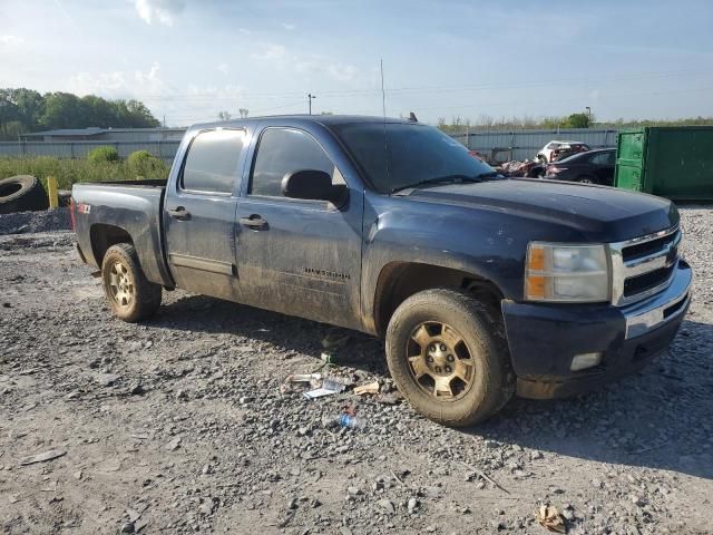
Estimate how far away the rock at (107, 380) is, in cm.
464.5
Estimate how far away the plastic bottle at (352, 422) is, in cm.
385.9
